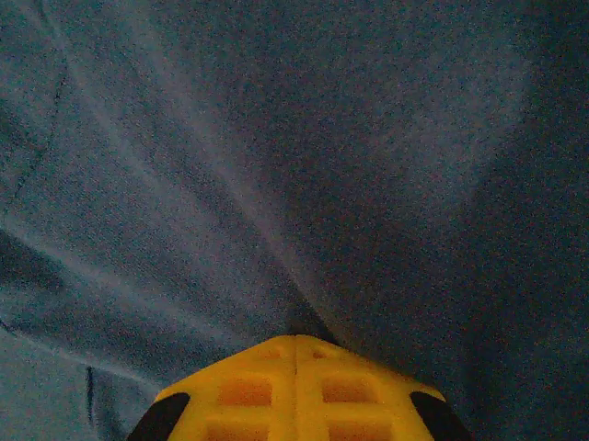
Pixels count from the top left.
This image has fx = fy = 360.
- Report the depth value at the surface at (167, 241).
[A] 0.052m
[B] 0.028m
[C] 0.099m
- C
- What distance is the cloth at pixel (230, 212) from the camera at?
[A] 0.089m
[B] 0.041m
- A
- How far into the scene is the surface at (281, 337), counting from the camera?
[A] 0.173m
[B] 0.087m
- B
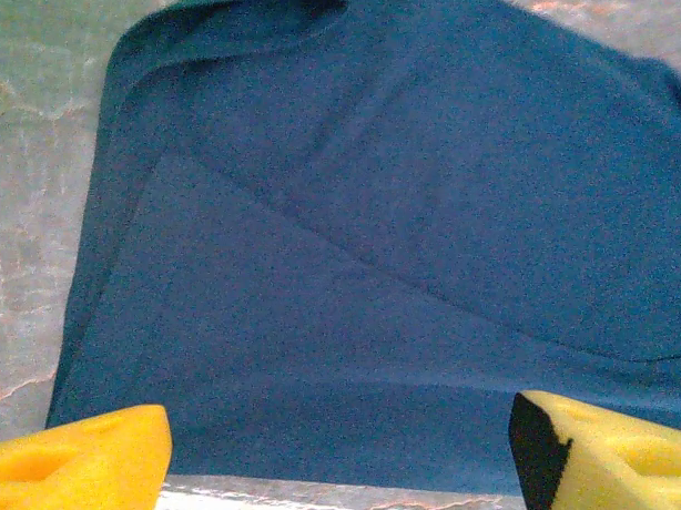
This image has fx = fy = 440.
- Report the depth value at the navy cloth at pixel (383, 208).
[A] 0.118m
[B] 0.505m
[C] 0.244m
- C
- What distance is the surface at (589, 232) from the camera at?
[A] 0.279m
[B] 0.174m
- A
- How far into the scene is the surface at (367, 308), counting from the camera?
[A] 0.393m
[B] 0.236m
- B
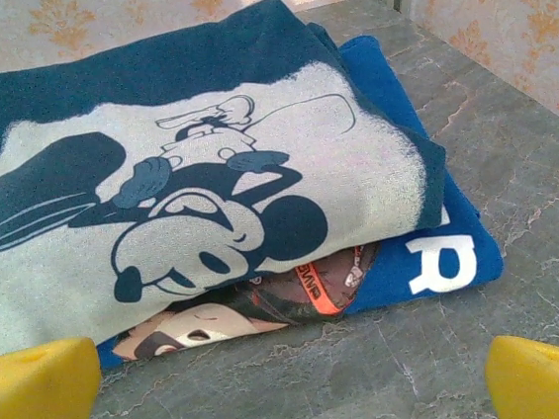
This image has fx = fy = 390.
- Report the depth value at the brighter blue tee at pixel (470, 248).
[A] 0.080m
[B] 0.608m
[C] 0.310m
[D] 0.158m
- D
- What distance is the surface at (445, 326) from the camera at?
[A] 0.084m
[B] 0.161m
[C] 0.585m
[D] 0.307m
- B
- How far into the scene is the surface at (429, 114), counting from the camera?
[A] 1.105m
[B] 0.423m
[C] 0.262m
[D] 0.684m
- C
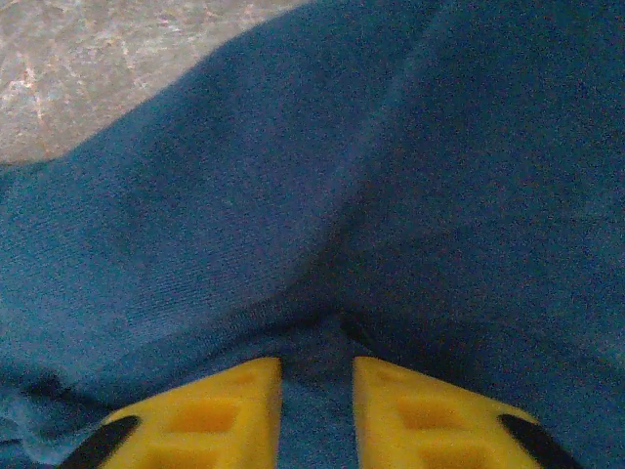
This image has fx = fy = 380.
- Report the depth value at the surface at (39, 93).
[A] 0.251m
[B] 0.116m
- B
- What distance is the surface at (227, 324) from the camera at?
[A] 0.090m
[B] 0.176m
- A
- How far into the scene is the surface at (377, 415), counting from the camera?
[A] 0.047m
[B] 0.067m
[C] 0.096m
- B
